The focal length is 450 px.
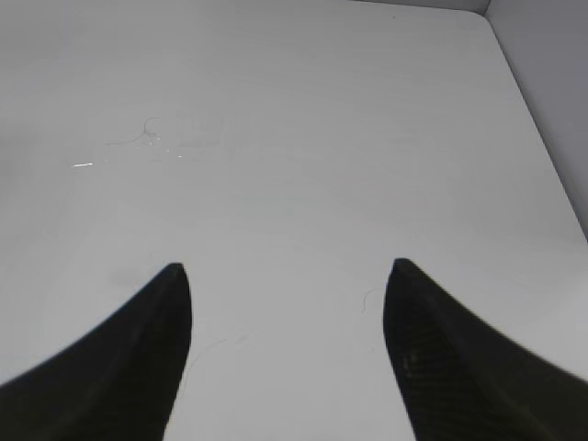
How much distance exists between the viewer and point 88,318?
321 millimetres

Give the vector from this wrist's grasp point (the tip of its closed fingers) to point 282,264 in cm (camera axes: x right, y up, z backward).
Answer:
(-1.0, -2.3, -23.9)

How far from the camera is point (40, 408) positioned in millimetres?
61

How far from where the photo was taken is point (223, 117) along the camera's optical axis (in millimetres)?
455

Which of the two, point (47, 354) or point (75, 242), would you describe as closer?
point (47, 354)

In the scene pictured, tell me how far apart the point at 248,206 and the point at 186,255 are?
69 millimetres

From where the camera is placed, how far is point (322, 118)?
1.532 ft

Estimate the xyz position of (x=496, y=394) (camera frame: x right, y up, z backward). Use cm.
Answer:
(2.9, -2.7, -6.5)

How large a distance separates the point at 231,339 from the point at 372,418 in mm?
108

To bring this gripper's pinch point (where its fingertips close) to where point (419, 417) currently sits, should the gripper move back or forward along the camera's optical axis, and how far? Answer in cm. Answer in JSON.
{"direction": "back", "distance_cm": 2.2}

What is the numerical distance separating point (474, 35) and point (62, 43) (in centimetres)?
49.8

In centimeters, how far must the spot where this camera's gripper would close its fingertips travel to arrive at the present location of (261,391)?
20.7

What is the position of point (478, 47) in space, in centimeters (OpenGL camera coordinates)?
(22.9, 19.6, -57.0)

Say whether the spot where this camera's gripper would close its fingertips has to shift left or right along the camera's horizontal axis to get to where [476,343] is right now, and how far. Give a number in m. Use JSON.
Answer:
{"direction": "right", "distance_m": 0.033}

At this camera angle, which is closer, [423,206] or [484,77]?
[423,206]

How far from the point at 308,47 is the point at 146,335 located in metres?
0.50

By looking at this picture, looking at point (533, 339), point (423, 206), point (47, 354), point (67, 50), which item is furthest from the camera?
point (67, 50)

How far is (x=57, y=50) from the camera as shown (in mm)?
496

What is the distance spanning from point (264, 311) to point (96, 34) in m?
0.39

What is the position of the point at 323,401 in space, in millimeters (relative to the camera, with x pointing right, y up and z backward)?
(18, -131, -301)

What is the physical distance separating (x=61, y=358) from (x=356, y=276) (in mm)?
298

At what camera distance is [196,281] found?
1.130ft

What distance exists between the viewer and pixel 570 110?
1.477 feet

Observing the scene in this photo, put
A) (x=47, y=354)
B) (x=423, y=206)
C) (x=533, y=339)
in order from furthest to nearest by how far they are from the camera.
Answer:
(x=423, y=206)
(x=533, y=339)
(x=47, y=354)

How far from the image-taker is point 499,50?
56.8cm

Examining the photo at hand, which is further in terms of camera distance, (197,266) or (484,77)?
(484,77)

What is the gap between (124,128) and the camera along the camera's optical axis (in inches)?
17.10
